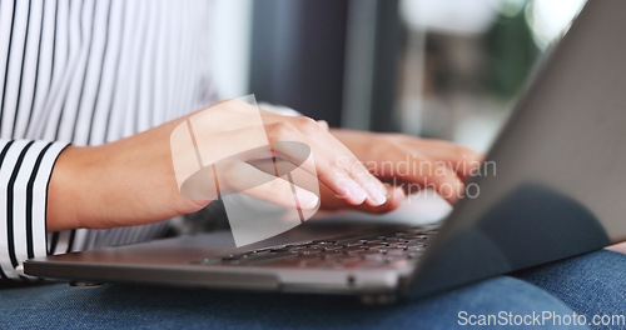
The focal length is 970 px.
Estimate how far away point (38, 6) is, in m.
0.86
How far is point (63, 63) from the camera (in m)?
0.89
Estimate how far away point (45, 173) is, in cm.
71.4
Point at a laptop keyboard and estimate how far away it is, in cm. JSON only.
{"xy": [337, 253], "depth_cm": 62.3}
